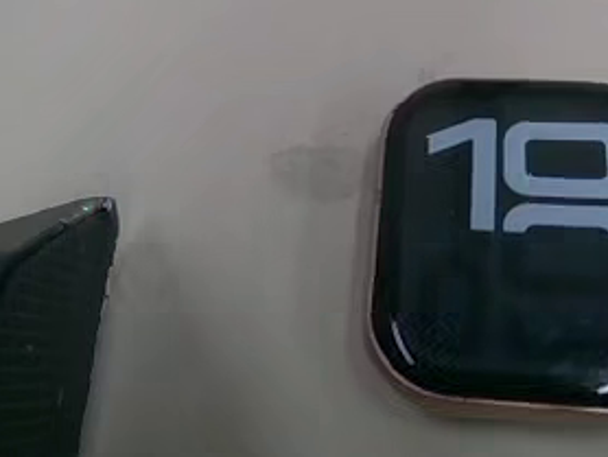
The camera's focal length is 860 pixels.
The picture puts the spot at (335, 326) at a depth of 0.100 m.
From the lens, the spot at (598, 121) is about 0.101 m away.
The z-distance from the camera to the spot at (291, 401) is 0.097 m.
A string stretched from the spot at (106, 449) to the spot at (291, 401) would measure 0.021 m.
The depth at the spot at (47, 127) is 0.115 m.
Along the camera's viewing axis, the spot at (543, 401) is 0.091 m out.
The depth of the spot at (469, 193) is 0.099 m.
